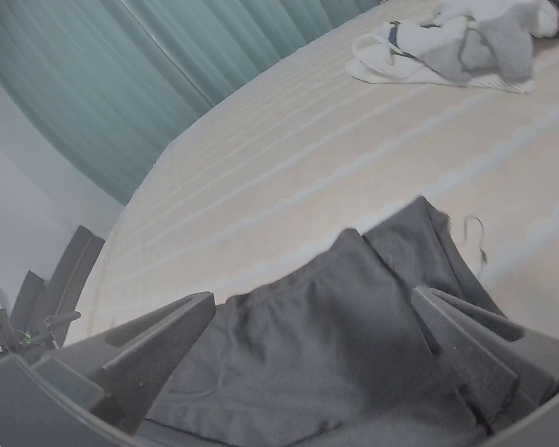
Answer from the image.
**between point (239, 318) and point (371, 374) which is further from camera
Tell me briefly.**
It would be point (239, 318).

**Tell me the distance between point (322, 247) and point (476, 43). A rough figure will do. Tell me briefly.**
About 28 centimetres.

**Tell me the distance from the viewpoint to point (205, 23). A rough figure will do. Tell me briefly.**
Estimated at 96 centimetres.

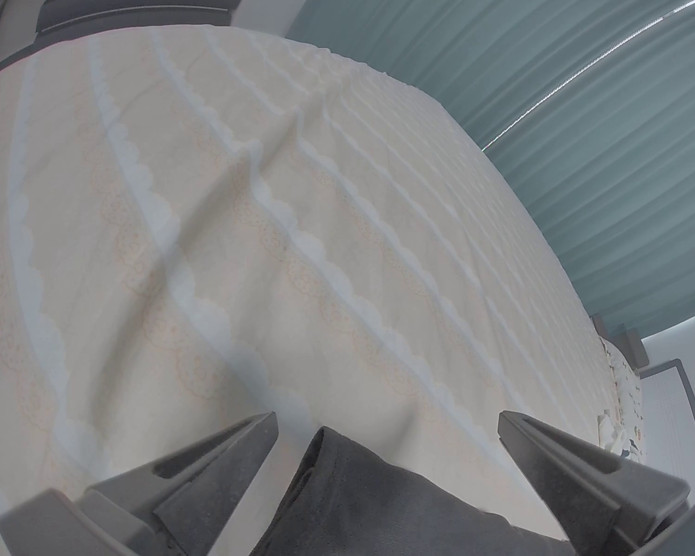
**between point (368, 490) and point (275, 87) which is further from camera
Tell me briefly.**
It would be point (275, 87).

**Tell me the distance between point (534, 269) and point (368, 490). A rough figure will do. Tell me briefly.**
About 58 centimetres.

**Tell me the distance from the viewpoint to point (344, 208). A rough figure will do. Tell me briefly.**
Estimated at 19 centimetres.

